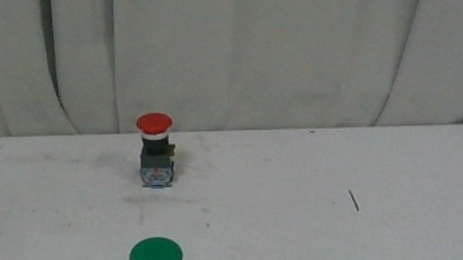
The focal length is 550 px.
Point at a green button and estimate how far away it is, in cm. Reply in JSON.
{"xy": [154, 257], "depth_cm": 38.7}
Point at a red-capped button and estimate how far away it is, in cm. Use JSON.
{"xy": [154, 122], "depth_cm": 57.3}
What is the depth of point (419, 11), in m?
0.59
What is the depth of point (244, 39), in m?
0.62
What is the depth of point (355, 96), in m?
0.67
